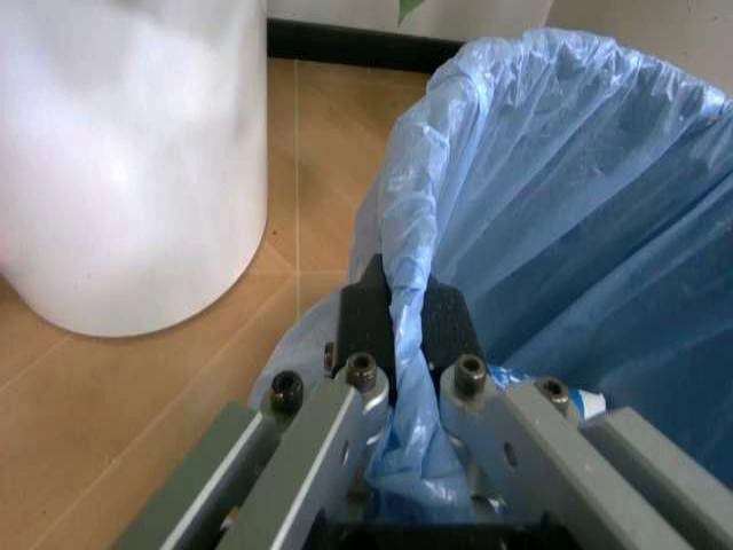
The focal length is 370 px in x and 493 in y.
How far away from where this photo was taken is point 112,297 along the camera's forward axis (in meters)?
0.41

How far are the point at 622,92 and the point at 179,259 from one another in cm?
41.1

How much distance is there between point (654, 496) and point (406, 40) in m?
0.86

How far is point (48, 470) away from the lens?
38.1 centimetres

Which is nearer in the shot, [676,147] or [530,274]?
[676,147]

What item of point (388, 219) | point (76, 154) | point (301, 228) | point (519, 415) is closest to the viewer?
point (519, 415)

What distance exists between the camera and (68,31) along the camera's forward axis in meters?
0.24

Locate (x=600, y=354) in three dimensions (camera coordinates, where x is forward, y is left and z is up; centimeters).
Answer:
(23.0, -14.8, -3.7)

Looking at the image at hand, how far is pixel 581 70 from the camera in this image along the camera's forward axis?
156mm

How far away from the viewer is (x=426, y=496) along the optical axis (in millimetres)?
89

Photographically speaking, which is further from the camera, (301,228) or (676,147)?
(301,228)

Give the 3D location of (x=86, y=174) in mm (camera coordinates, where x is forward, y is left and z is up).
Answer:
(310, 235, 65)

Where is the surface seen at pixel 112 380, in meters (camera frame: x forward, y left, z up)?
(0.433, 0.296, -0.092)

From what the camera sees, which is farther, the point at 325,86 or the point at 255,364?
the point at 325,86

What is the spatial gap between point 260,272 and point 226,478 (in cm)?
48.4

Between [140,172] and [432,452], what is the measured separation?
0.34 meters

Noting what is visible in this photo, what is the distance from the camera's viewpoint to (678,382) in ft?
0.67

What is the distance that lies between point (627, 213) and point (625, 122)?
3.9 centimetres

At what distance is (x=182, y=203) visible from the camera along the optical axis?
1.231ft

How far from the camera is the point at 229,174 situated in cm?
40.8

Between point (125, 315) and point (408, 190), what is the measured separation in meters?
0.43

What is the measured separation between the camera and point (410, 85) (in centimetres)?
83.5

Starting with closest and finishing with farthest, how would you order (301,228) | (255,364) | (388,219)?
(388,219), (255,364), (301,228)
